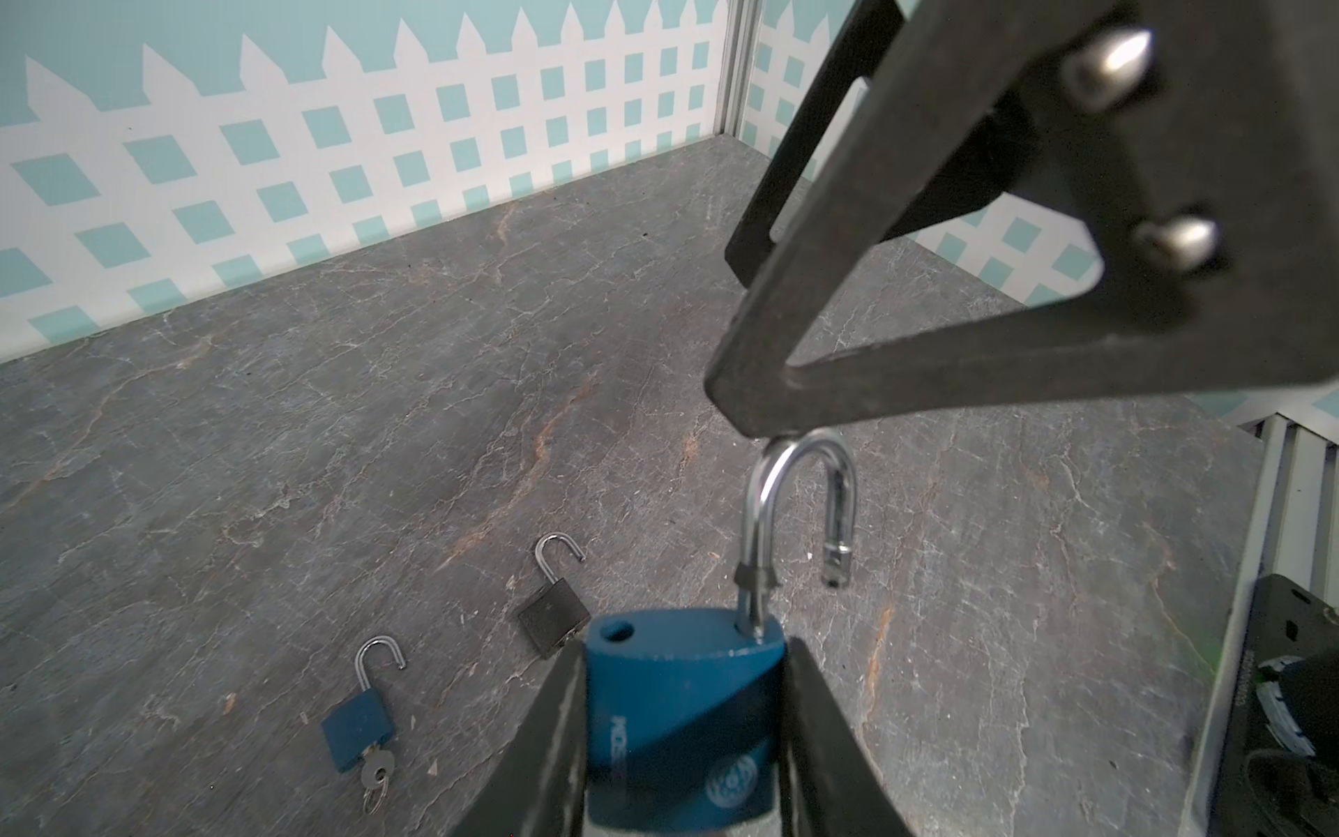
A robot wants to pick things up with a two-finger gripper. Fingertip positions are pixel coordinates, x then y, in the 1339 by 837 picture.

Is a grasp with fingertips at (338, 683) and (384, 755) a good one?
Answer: No

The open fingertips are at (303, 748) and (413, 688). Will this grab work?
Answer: Yes

